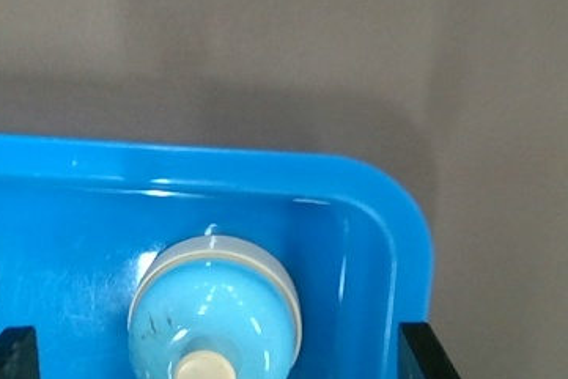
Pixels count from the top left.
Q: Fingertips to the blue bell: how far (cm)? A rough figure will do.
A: 3cm.
